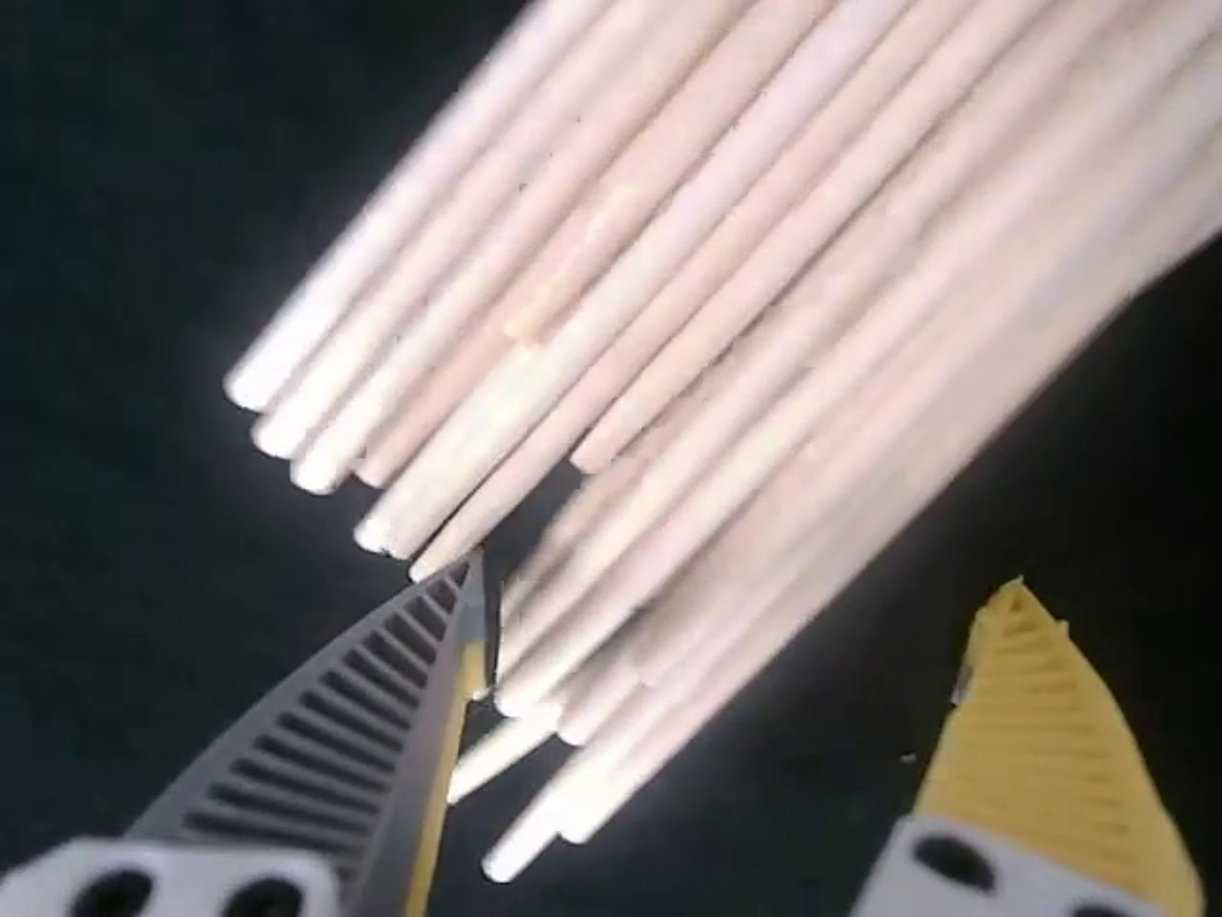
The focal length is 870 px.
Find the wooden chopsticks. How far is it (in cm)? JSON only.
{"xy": [766, 344], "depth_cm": 10.5}
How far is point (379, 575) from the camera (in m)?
0.127
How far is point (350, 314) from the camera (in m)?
0.108
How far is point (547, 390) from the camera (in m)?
0.109
